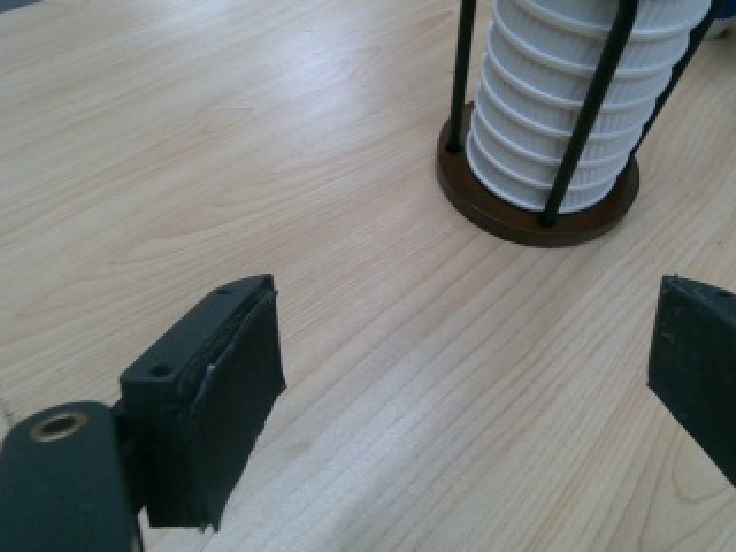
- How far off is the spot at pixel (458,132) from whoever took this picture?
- Approximately 24.9 centimetres.
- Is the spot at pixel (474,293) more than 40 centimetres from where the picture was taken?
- No.
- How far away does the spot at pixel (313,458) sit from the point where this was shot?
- Approximately 18.6 centimetres.
